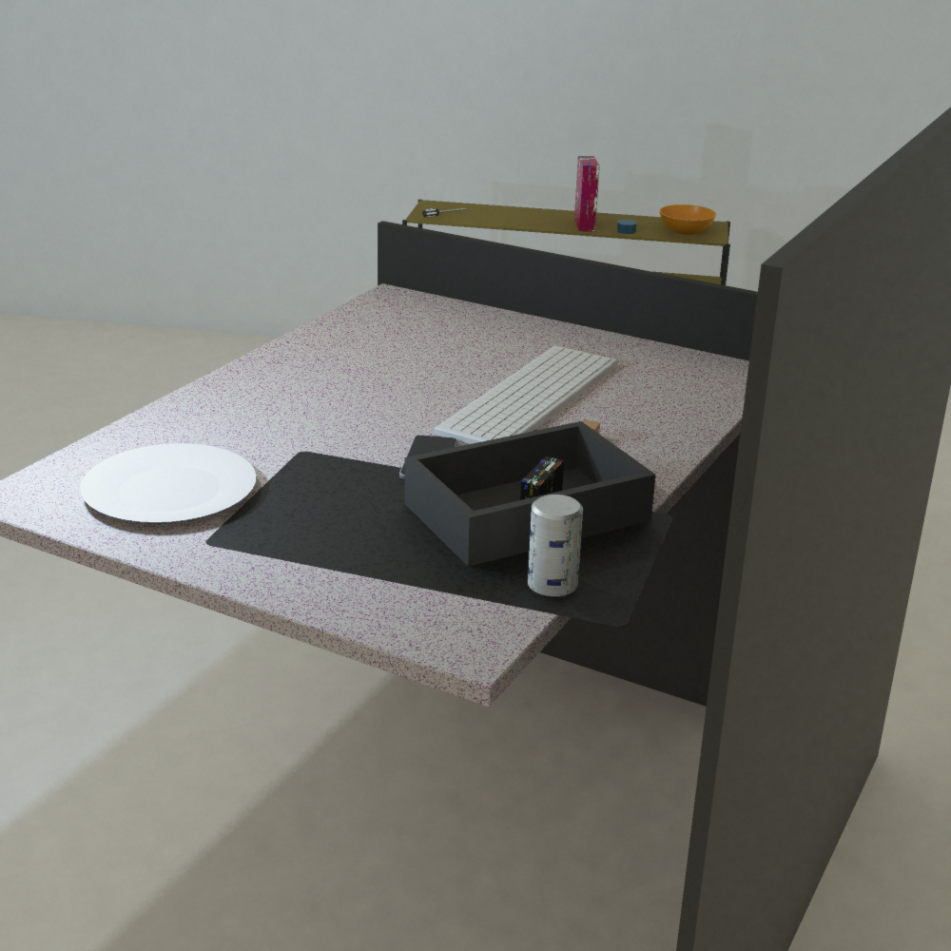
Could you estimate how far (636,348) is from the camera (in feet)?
8.548

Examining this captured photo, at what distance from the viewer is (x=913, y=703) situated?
2.947 metres

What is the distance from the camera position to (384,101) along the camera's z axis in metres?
4.333

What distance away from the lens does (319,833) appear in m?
2.538

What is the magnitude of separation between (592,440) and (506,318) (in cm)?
71.7

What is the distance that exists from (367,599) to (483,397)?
64.3 cm

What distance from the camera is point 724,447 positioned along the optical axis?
2.276 meters

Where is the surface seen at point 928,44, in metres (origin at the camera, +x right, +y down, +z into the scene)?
(1.310, -1.246, 3.995)

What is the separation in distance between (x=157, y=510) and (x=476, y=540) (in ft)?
1.559

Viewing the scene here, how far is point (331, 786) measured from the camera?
2.658 m

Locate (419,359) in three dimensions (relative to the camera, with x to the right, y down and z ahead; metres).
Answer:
(-0.102, -0.213, 2.531)

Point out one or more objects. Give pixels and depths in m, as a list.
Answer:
- plate [167, 482]: 2.058 m

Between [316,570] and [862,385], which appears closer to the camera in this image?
[862,385]

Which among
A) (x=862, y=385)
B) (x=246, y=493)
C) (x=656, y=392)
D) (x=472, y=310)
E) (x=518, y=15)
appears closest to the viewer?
(x=862, y=385)

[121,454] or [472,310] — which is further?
[472,310]

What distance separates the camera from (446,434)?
2.226 m

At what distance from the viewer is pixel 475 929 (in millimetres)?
2337

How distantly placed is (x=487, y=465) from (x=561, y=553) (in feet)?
1.048
